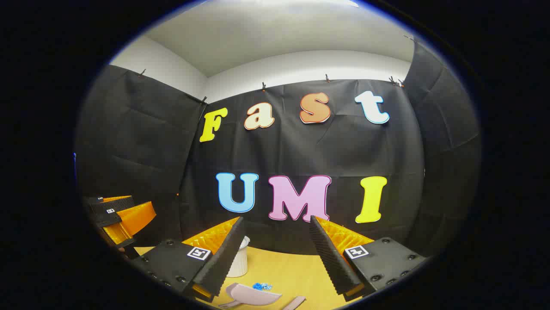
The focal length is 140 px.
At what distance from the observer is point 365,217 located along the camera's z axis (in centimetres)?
60.0

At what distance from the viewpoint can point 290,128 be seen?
84.9cm

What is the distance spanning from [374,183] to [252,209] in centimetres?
76.0

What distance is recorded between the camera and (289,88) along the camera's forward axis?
0.936 metres

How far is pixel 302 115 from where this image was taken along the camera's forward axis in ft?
2.786

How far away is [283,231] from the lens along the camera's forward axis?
2.380 ft

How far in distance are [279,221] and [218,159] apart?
0.674 metres

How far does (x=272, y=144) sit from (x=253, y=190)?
0.351 meters

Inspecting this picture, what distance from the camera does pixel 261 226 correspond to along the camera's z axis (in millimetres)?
774

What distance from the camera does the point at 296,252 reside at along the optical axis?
2.195ft

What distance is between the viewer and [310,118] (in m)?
0.828

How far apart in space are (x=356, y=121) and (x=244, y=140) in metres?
0.766

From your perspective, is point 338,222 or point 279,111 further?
point 279,111

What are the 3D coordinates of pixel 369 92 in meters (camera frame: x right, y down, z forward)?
(0.683, -0.546, 0.729)

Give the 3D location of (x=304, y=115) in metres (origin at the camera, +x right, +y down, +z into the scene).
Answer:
(0.185, -0.313, 0.844)

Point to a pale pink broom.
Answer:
(294, 302)
